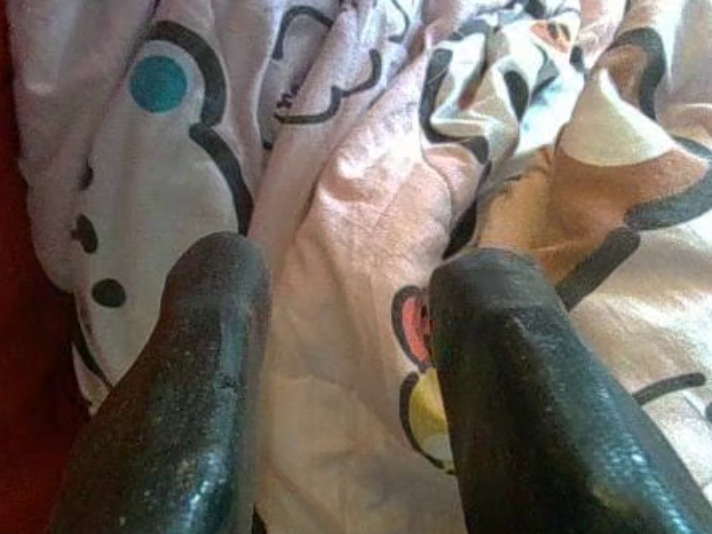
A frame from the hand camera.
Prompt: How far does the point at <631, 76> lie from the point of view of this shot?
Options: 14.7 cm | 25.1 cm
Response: 25.1 cm

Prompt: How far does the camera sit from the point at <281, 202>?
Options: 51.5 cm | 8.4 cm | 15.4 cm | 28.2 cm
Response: 28.2 cm

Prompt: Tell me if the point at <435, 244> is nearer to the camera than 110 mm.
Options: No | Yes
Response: No

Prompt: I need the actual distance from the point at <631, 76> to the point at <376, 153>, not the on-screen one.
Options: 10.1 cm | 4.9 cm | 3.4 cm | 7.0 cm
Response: 10.1 cm

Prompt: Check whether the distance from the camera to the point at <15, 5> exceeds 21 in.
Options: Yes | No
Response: No

